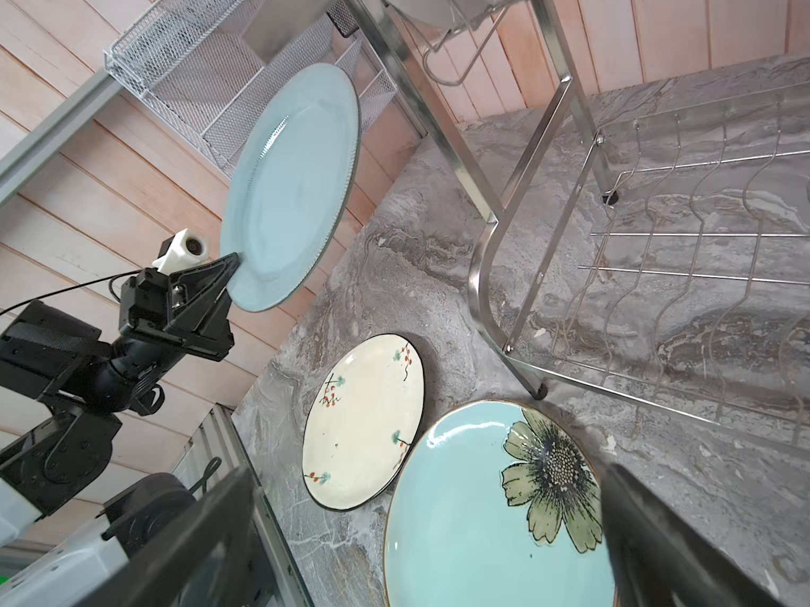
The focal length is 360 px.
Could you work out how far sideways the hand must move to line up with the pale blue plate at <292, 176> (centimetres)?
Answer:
Left: 13.5 cm.
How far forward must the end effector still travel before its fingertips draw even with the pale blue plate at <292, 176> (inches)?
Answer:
11.3 in.
